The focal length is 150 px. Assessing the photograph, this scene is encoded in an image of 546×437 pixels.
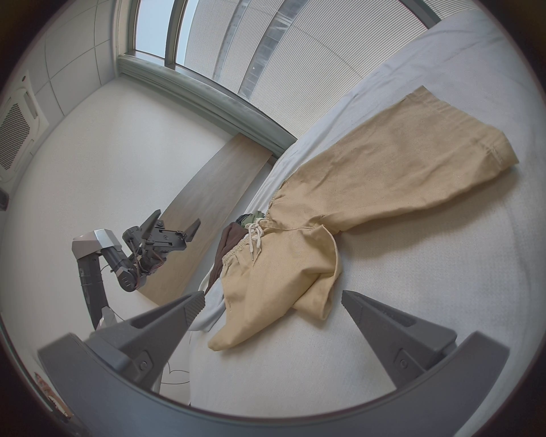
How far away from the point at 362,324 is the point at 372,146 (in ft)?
0.751

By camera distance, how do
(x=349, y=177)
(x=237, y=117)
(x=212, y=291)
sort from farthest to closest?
(x=237, y=117)
(x=212, y=291)
(x=349, y=177)

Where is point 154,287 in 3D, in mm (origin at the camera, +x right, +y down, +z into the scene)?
(-732, 420, 705)

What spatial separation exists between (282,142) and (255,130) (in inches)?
10.49

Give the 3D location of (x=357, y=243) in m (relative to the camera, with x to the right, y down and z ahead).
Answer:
(0.086, 0.025, 0.136)

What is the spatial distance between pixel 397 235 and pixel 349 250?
0.170 ft

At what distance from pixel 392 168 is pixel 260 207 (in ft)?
1.834

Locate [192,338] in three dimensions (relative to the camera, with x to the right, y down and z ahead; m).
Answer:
(-0.312, 0.463, 0.427)

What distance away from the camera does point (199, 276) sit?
2.804 ft

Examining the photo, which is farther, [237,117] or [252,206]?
[237,117]

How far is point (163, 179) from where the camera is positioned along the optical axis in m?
0.946

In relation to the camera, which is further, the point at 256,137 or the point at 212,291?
the point at 256,137

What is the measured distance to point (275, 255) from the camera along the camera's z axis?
211 millimetres

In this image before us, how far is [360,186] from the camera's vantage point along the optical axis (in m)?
0.172

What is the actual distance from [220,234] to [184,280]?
387mm

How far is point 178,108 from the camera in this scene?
1.128 metres

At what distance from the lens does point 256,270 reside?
21.9cm

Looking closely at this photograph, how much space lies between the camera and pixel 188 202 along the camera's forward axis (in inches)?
37.16

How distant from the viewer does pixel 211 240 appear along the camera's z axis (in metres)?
0.933

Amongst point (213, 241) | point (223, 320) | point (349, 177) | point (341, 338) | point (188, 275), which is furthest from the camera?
point (213, 241)

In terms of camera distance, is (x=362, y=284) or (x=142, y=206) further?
(x=142, y=206)

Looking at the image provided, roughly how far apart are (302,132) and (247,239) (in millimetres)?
1118

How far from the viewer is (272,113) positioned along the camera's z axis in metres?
1.105
